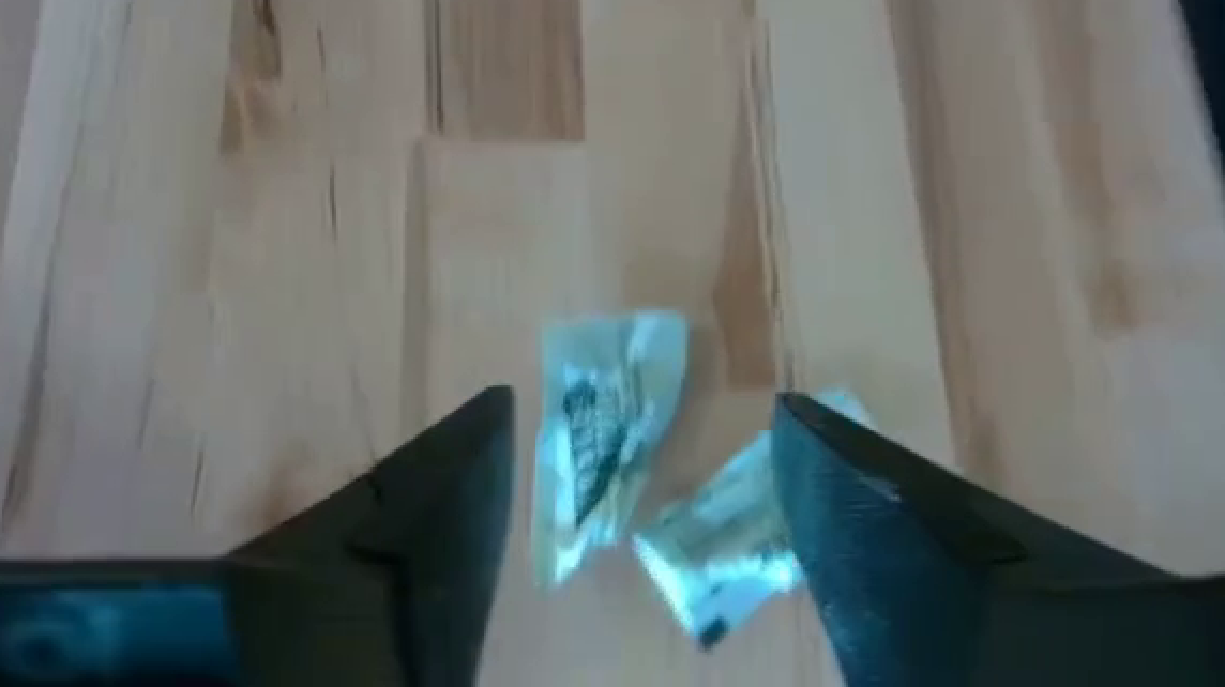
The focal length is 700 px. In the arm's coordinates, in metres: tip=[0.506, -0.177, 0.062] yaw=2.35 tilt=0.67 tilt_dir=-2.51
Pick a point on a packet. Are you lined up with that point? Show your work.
Packet: pixel (613, 356)
Spot straight below the gripper: (614, 458)
Gap right in the picture ≈ 0.000 m
Gap up in the picture ≈ 0.023 m
Picture right, in the arm's axes = (cos(yaw), sin(yaw)) = (cos(2.35), sin(2.35)) = (-0.703, 0.711)
Picture up, in the arm's axes = (-sin(yaw), cos(yaw)) = (-0.711, -0.703)
Move = gap right * picture right + gap up * picture up = 0.000 * (-0.703, 0.711) + 0.023 * (-0.711, -0.703) = (-0.016, -0.016) m
New position = tip + move = (0.506, -0.177) + (-0.016, -0.016) = (0.490, -0.193) m
Length of the move = sqrt((-0.016)^2 + (-0.016)^2) = 0.023 m
Lined up (within 0.02 m)? 0.023 >= 0.02, so no
